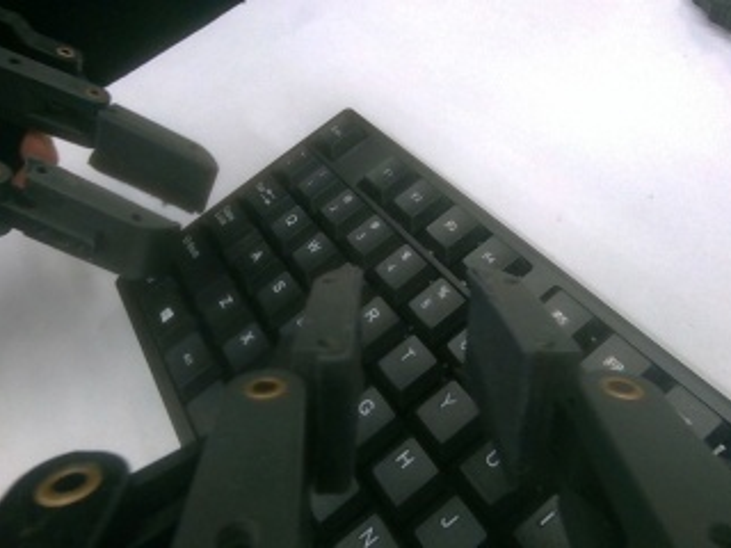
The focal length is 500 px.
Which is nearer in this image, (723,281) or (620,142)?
(723,281)

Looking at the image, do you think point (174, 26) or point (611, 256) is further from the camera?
point (174, 26)

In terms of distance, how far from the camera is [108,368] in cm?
20.4

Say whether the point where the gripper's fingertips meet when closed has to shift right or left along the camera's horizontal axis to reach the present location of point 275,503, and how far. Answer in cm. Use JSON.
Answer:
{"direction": "left", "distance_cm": 1.9}

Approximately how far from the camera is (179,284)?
19.7 centimetres

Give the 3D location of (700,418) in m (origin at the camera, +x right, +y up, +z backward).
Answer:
(0.080, -0.035, -0.117)

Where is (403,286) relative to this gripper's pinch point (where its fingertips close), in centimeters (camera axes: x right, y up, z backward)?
(0.2, 0.2, -4.9)

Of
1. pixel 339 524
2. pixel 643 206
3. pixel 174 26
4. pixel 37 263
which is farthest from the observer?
pixel 174 26

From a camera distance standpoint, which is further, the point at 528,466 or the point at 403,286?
the point at 403,286

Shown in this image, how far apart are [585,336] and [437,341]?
0.137ft

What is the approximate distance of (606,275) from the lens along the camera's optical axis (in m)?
0.167

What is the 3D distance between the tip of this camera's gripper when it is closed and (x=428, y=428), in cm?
4.2

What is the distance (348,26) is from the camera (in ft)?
0.975

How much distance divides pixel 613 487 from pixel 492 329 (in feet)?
0.114

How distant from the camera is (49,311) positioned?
23.2cm

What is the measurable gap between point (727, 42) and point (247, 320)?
230 mm

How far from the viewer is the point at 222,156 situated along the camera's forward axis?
25.9cm

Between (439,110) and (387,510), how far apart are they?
177 millimetres

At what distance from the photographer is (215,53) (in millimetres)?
321

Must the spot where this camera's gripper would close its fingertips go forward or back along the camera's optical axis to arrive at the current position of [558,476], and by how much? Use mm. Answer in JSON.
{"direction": "back", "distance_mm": 38}

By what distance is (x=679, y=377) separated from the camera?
0.405 feet

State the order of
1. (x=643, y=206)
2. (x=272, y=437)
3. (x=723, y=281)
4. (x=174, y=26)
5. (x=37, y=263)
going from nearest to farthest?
1. (x=272, y=437)
2. (x=723, y=281)
3. (x=643, y=206)
4. (x=37, y=263)
5. (x=174, y=26)

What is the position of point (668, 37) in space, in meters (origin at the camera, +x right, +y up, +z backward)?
(0.136, 0.107, -0.220)

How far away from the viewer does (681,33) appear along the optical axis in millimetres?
219

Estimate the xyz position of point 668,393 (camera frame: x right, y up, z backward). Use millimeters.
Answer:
(75, -30, -122)

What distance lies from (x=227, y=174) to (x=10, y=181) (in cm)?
12.5

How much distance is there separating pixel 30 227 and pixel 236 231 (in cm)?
7.2
